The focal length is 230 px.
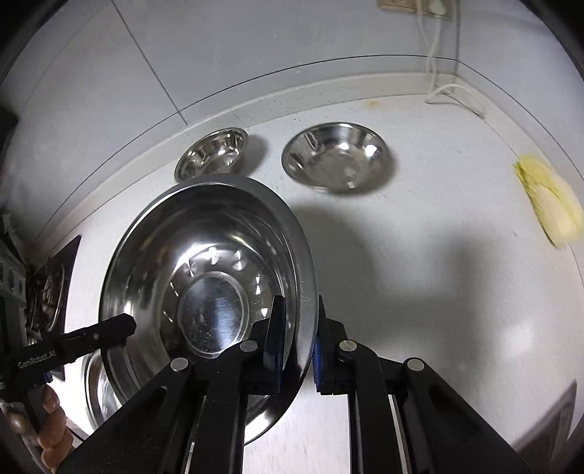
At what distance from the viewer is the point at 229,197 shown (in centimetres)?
15.0

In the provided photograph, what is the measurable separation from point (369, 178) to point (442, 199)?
95 millimetres

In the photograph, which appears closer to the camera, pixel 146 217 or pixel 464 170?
pixel 146 217

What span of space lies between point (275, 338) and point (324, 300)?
127mm

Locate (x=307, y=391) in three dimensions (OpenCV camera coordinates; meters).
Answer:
(0.012, 0.128, 0.168)

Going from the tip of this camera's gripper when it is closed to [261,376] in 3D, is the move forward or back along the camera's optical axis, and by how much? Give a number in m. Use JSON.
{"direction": "back", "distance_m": 0.060}

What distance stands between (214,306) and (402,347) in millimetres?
166

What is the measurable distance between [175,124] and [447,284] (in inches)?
19.47

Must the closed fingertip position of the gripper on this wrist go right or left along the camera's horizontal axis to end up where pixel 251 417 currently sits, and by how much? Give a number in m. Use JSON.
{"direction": "left", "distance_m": 0.020}

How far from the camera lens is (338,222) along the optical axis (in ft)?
0.781

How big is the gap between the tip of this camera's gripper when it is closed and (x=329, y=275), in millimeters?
91

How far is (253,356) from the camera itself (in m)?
0.075

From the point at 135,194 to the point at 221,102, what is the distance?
26.1 centimetres

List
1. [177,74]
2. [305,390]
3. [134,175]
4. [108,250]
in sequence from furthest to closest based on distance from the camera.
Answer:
[134,175] → [108,250] → [177,74] → [305,390]

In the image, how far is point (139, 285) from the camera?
0.529 feet

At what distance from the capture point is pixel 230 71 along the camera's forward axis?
11.09 inches

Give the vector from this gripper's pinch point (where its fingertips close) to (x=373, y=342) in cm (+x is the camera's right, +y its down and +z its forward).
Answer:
(6.9, 4.8, 4.6)

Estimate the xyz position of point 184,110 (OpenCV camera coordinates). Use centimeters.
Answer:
(-20.3, -25.2, 32.4)

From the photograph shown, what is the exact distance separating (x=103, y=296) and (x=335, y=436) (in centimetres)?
23.1

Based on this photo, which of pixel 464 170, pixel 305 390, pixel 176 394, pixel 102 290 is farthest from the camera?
pixel 464 170

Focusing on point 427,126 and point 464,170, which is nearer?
point 464,170

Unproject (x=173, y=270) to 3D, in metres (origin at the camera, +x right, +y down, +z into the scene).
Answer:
(-0.109, 0.022, 0.181)

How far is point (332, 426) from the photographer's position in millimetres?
147

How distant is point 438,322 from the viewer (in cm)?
16.7

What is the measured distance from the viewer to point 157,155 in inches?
14.82

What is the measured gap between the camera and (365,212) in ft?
0.774

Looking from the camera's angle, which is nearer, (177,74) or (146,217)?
(146,217)
